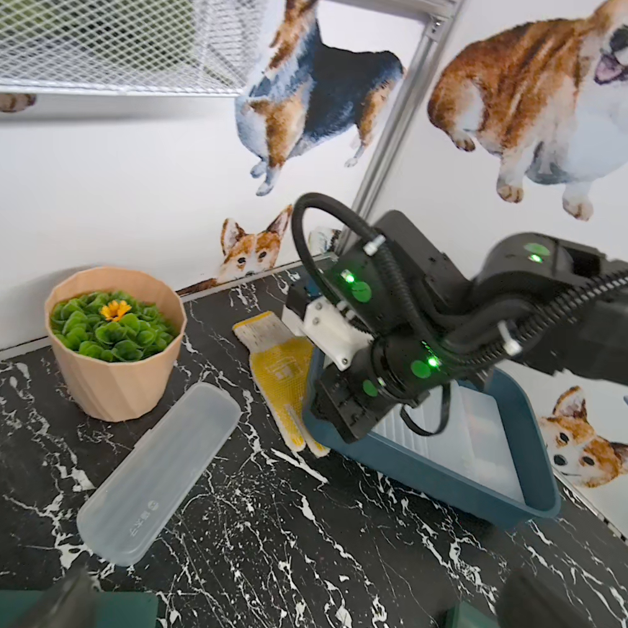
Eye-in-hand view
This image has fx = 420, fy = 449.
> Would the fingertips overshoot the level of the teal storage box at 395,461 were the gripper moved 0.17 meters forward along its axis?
nope
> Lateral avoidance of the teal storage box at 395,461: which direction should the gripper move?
left
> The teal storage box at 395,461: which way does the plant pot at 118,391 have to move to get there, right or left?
right
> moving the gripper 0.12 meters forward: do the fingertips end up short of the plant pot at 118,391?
yep
